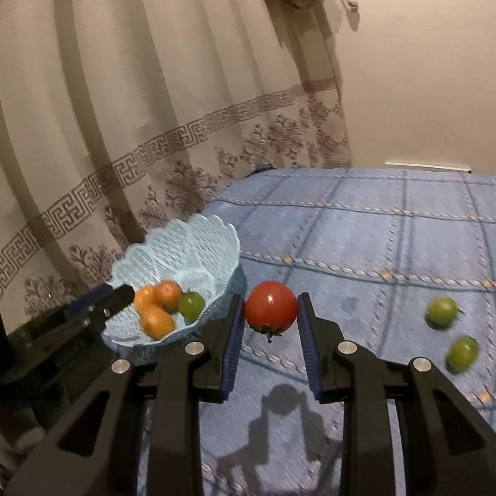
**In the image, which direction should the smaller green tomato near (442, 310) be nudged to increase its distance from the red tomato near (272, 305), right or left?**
Right

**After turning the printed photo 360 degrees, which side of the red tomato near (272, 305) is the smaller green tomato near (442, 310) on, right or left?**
Right

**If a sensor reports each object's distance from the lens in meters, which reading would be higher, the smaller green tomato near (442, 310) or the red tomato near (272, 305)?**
The smaller green tomato

